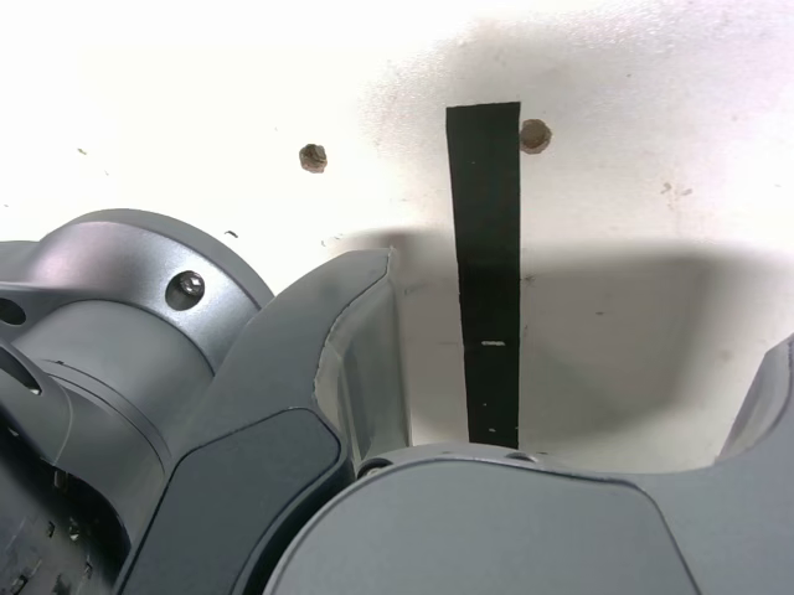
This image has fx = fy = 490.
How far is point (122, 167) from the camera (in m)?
0.156
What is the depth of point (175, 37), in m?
0.132
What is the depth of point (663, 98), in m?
0.123
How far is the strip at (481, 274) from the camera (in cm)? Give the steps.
True size ≈ 1.9 cm
Opposite edges: (458, 274), (519, 274)
Size in the image = 519 − 458 = 61 px
Distance = focal length × true size ÷ size in the image = 490 × 1.9 ÷ 61 = 15.3 cm
